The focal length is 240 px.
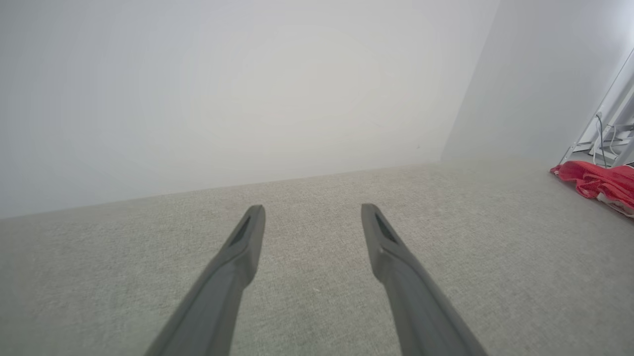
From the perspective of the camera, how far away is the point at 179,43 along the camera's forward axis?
1.069 ft

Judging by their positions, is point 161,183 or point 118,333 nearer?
point 118,333

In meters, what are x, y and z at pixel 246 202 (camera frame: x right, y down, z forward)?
(-0.077, 0.036, 0.275)

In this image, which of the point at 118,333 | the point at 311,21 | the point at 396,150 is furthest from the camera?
the point at 396,150

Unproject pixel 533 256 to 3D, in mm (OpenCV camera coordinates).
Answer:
(196, 77, 208)

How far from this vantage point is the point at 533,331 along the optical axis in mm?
154

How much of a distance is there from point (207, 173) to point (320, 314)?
0.346 metres

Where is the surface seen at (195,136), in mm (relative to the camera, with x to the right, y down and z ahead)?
(-193, -56, 395)

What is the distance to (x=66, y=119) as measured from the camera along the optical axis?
315mm

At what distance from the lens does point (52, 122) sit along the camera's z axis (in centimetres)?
31.0

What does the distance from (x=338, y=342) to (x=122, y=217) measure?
24.8cm

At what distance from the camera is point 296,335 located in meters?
0.152

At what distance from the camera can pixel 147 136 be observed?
0.367m

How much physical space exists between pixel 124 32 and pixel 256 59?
6.69 inches

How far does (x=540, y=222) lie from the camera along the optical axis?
0.249 m

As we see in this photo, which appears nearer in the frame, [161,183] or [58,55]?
[58,55]

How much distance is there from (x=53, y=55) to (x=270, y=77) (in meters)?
0.273

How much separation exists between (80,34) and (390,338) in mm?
446

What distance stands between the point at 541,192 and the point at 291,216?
320mm

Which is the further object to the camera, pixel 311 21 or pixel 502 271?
pixel 311 21

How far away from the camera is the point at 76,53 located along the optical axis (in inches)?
11.27

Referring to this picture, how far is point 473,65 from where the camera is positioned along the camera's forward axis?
57.4 cm

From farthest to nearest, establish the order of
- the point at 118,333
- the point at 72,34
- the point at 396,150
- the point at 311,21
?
the point at 396,150, the point at 311,21, the point at 72,34, the point at 118,333
